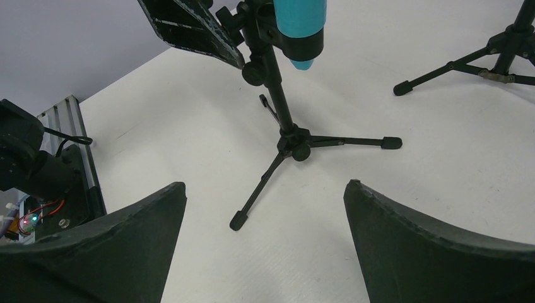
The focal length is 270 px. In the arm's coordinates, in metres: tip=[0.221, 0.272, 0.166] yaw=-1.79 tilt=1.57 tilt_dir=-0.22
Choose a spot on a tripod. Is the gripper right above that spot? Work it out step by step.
Tripod: at (511, 43)
Where the gripper would land: (312, 268)
Error right in the image ≈ 0.236 m
Error up in the image ≈ 0.185 m
Image right, in the arm's axes = (cos(yaw), sin(yaw)) = (cos(-1.79), sin(-1.79)) = (-0.217, -0.976)
Image up, in the arm's axes = (-sin(yaw), cos(yaw)) = (0.976, -0.217)
Move = error right × image right + error up × image up = 0.236 × (-0.217, -0.976) + 0.185 × (0.976, -0.217) = (0.129, -0.270) m
New position = tip + move = (0.221, 0.272) + (0.129, -0.270) = (0.350, 0.002) m
Length of the move = √(0.129² + (-0.270)²) = 0.299 m
Lined up (within 0.02 m)? 0.299 ≥ 0.02, so no
